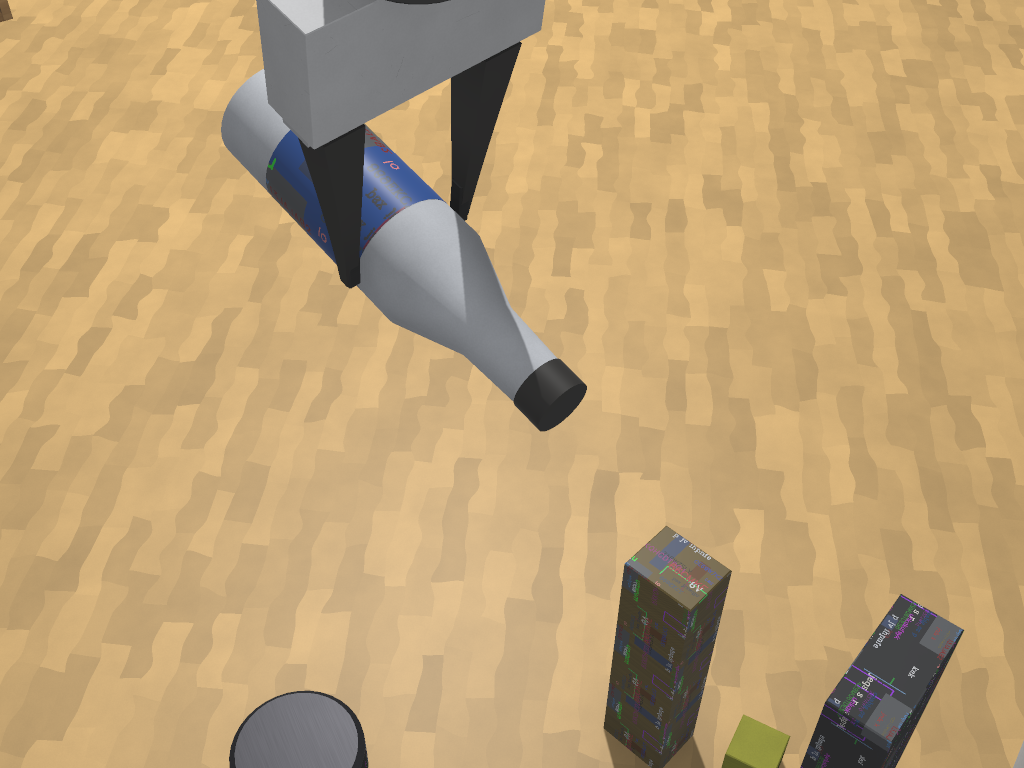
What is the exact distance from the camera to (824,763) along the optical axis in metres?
0.641

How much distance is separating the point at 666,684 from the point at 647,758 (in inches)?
3.72

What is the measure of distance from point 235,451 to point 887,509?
52.8 cm

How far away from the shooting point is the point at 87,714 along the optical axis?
78.1cm

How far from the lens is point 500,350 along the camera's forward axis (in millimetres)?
527

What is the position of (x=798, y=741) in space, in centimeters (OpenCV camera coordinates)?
(19.1, 23.8, 77.1)

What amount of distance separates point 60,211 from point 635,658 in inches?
31.67

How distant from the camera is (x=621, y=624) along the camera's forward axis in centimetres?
68.6

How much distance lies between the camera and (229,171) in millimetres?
1241

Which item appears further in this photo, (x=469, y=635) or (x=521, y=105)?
(x=521, y=105)

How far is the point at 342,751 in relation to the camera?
72.5cm

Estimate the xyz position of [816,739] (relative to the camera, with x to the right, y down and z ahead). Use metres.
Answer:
(0.167, 0.195, 0.634)

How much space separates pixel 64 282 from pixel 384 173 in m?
0.661

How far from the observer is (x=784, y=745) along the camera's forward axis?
734 mm

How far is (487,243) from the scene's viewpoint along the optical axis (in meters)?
1.155

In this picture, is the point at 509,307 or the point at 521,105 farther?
the point at 521,105

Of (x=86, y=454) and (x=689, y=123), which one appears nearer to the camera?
(x=86, y=454)
